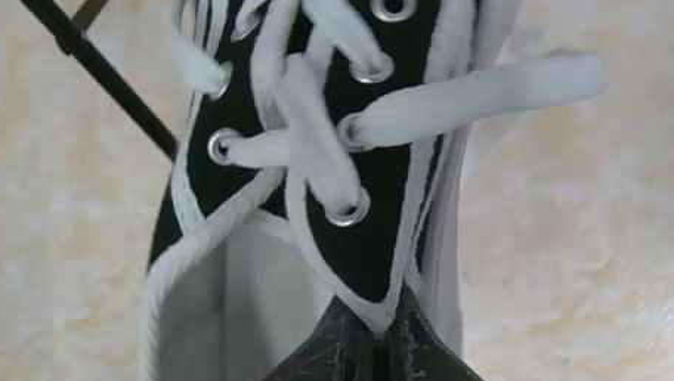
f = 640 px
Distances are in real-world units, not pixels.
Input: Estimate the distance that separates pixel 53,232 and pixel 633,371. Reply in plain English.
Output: A string stretched from pixel 53,232 to pixel 633,371 would measure 437 mm.
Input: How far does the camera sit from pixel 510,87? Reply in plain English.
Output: The distance from the camera to pixel 510,87 is 126 mm.
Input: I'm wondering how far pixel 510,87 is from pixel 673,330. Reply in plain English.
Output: From pixel 673,330 to pixel 510,87 it is 320 mm.
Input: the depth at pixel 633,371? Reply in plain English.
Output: The camera is separated from pixel 633,371 by 379 mm.
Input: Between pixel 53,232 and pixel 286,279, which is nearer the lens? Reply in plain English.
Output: Of pixel 286,279 and pixel 53,232, the one in front from the camera's view is pixel 286,279.
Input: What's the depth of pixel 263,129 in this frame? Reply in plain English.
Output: Pixel 263,129 sits 141 mm from the camera.
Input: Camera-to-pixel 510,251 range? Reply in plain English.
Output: Pixel 510,251 sits 408 mm from the camera.
